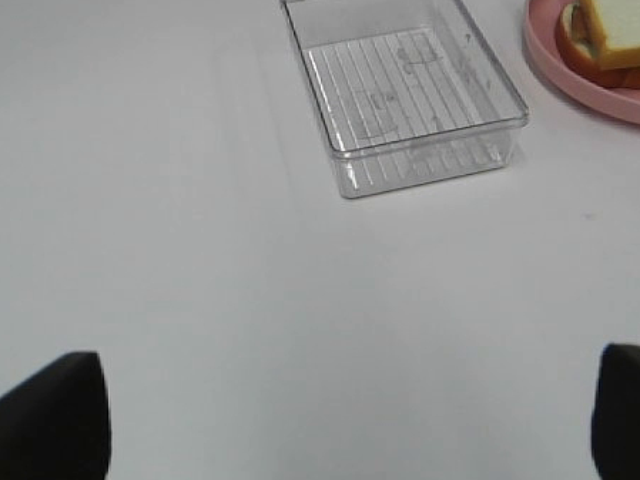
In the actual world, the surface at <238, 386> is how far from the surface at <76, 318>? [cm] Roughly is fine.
~11 centimetres

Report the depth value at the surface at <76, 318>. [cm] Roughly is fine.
~43 centimetres

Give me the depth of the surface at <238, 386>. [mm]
~394 millimetres

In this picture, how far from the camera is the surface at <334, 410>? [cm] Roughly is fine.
~38 centimetres

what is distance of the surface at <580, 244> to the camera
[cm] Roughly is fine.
~44 centimetres

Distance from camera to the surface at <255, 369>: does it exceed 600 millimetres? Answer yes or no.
no

